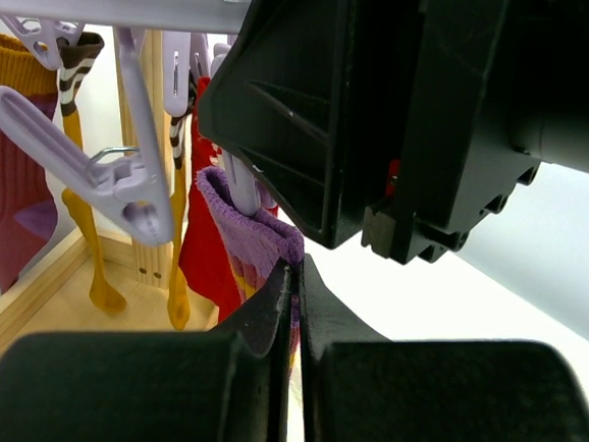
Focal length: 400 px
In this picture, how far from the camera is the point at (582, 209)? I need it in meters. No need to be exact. 0.62 meters
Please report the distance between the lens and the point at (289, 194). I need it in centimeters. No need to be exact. 10 centimeters
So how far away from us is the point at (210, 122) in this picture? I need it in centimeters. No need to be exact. 13 centimeters
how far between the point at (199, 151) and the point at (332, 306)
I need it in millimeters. 221 millimeters
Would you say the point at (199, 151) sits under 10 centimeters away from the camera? no
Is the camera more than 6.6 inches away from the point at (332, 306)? no
